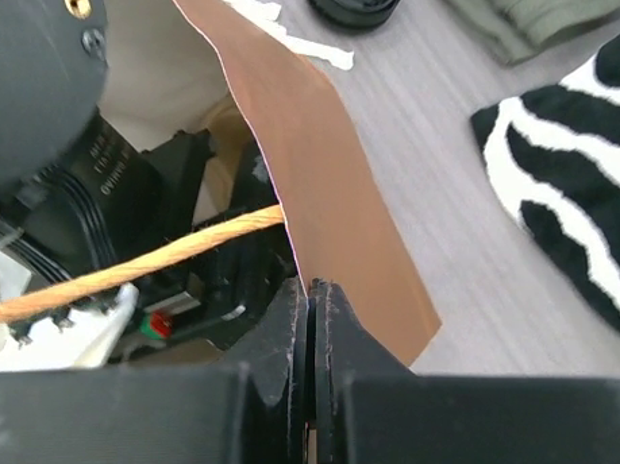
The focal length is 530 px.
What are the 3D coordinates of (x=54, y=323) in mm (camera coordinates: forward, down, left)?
(177, 30, 84)

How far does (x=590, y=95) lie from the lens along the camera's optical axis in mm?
433

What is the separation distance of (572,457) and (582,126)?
46.4 centimetres

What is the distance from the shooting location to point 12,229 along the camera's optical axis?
16.1 centimetres

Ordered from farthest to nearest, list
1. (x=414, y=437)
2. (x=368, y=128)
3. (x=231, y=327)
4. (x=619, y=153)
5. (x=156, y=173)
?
(x=368, y=128) > (x=619, y=153) > (x=156, y=173) > (x=231, y=327) > (x=414, y=437)

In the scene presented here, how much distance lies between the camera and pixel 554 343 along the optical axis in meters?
0.44

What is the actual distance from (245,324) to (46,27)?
98 mm

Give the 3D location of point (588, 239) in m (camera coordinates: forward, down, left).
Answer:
(0.434, 0.006, -0.233)

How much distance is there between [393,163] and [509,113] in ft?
0.39

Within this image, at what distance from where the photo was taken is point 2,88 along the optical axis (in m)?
0.09

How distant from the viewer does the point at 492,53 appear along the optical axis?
20.44 inches

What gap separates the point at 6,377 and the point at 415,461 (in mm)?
28

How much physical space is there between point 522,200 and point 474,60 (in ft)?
0.50

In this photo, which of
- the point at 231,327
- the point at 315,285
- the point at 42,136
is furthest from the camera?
the point at 231,327

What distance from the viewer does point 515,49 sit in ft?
1.65

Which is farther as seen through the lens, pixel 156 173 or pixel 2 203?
pixel 156 173

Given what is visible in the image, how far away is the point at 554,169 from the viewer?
1.470ft

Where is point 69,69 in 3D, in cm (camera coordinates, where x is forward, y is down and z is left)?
(10.0, -3.1, 4.5)

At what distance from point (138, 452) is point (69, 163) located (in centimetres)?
14.8

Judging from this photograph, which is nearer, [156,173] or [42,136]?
[42,136]

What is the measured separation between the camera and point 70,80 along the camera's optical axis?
101mm

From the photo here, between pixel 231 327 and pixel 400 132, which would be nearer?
pixel 231 327

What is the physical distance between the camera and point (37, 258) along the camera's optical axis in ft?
0.57
